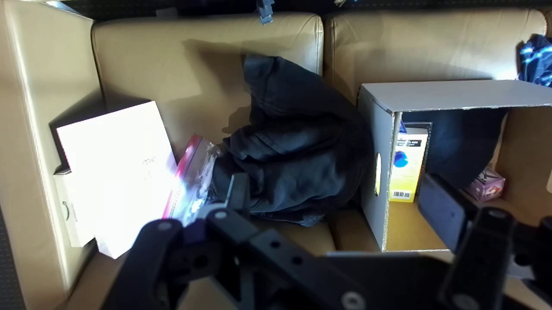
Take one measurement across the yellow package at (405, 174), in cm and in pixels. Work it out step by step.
Real span ≈ 22.0 cm
Edge pixels: (400, 201), (414, 127)
Apparent span = √((414 − 400)² + (201 − 127)²) = 75 px
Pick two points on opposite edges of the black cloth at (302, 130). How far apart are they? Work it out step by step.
Real span ≈ 36.9 cm
Edge pixels: (277, 220), (319, 75)
Apparent span = √((319 − 277)² + (220 − 75)²) = 151 px
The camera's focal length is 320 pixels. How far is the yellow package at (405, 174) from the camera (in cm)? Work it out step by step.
Distance = focal length × real span / apparent span = 320 × 22.0 / 75 = 93.9 cm
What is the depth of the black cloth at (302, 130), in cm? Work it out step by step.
Distance = focal length × real span / apparent span = 320 × 36.9 / 151 = 78.2 cm
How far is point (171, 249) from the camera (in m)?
0.10
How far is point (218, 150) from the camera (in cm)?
85.0
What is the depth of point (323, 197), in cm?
75.9
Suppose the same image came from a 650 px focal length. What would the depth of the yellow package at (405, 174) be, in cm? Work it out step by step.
Distance = focal length × real span / apparent span = 650 × 22.0 / 75 = 190.7 cm
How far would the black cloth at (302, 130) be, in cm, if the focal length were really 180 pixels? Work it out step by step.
Distance = focal length × real span / apparent span = 180 × 36.9 / 151 = 44.0 cm
